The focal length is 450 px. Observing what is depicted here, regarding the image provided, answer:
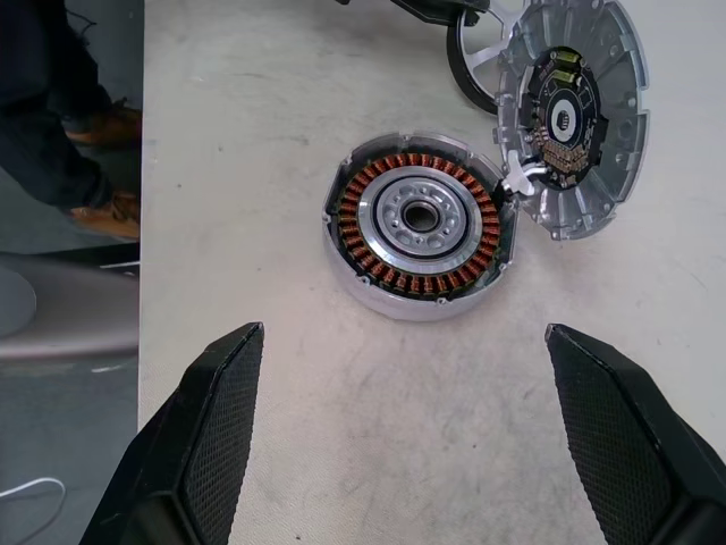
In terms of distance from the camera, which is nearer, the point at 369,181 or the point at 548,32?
the point at 548,32

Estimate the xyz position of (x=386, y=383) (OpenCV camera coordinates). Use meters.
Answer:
(0.012, 0.049, 0.197)

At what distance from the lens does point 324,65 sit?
0.290m

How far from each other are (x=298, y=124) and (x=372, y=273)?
0.118 m

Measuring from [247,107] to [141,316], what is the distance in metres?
0.139

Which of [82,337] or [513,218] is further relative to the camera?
[82,337]

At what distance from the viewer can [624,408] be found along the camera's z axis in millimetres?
75

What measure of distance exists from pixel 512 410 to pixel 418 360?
46mm

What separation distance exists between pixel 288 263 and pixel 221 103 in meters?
0.117

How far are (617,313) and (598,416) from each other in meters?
0.162

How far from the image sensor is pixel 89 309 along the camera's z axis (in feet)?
1.184

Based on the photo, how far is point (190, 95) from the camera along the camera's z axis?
268mm

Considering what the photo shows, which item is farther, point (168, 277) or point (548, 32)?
point (168, 277)

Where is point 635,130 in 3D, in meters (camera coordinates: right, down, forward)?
(0.083, -0.042, 0.133)

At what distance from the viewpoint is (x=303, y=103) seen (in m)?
0.272

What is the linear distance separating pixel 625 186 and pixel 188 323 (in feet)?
0.589

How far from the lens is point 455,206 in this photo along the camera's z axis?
0.211m

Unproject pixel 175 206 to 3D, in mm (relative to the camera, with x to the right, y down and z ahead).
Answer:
(-95, -33, 231)

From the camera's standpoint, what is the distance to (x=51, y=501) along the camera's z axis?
0.814m

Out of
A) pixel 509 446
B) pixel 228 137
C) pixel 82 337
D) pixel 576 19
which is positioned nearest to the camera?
pixel 576 19

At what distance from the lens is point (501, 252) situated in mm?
204

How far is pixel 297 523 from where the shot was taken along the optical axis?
0.553ft

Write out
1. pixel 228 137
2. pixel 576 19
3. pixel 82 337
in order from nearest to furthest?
pixel 576 19, pixel 228 137, pixel 82 337
